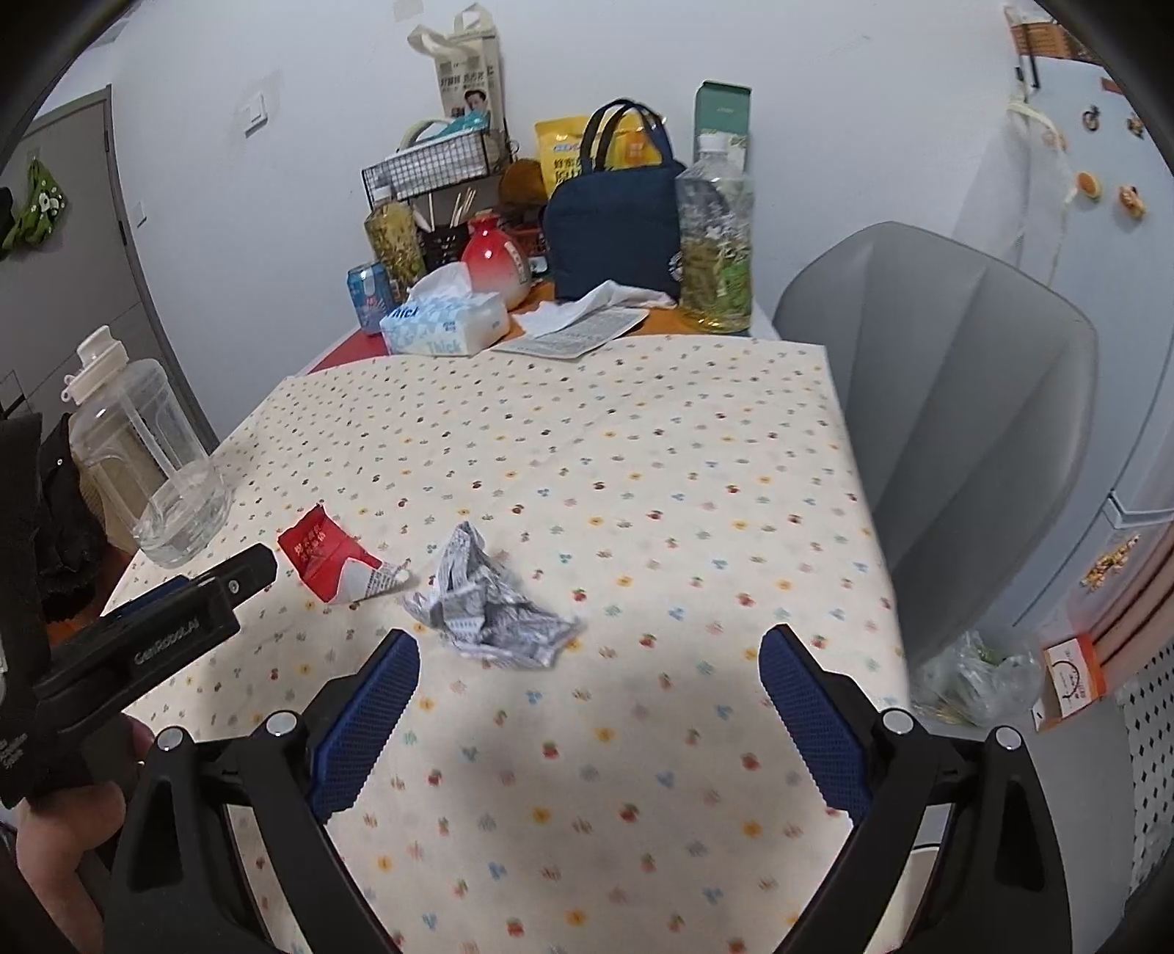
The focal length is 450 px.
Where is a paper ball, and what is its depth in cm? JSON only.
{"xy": [489, 606], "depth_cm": 18.7}
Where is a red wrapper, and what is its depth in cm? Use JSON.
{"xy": [331, 558], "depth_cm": 26.7}
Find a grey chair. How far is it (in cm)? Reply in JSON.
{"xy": [947, 412], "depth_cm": 40.5}
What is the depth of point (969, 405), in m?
0.370
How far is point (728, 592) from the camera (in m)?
0.231
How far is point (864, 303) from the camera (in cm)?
47.7
